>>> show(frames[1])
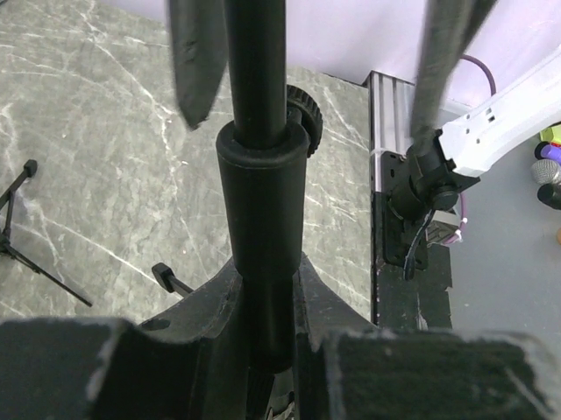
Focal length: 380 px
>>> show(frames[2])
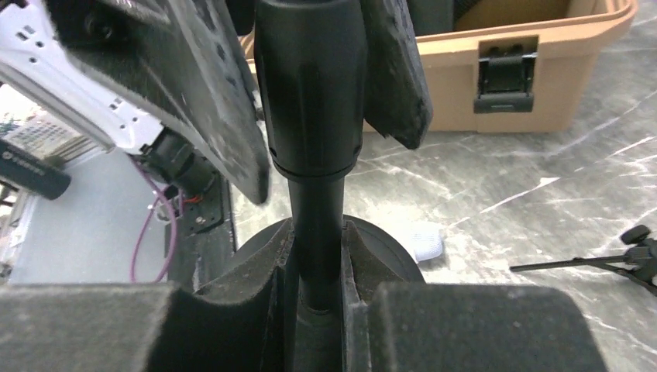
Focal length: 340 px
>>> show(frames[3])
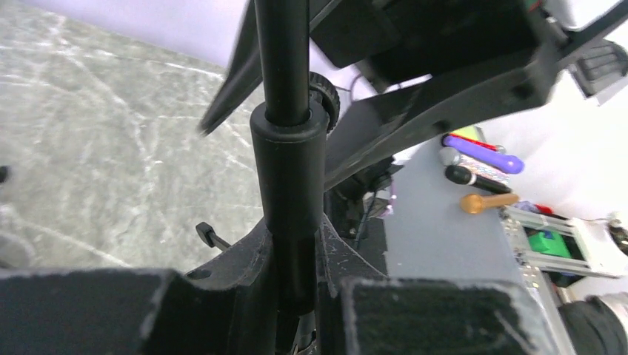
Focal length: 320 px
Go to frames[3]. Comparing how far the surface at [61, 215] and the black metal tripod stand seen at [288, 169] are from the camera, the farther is the surface at [61, 215].
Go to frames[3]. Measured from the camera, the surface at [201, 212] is 48.4 centimetres away.
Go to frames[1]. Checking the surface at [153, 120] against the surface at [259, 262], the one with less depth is the surface at [259, 262].
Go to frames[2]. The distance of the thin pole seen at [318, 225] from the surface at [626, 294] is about 36.8 centimetres.
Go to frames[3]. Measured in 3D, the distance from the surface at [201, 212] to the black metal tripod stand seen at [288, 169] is 44.2 centimetres.
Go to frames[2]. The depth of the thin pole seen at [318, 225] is 10.9 centimetres.
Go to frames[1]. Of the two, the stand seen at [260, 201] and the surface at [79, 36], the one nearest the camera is the stand seen at [260, 201].
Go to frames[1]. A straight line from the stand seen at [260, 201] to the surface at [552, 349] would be 65.9 centimetres long.
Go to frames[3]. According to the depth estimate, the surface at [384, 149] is 14.8 centimetres from the camera.
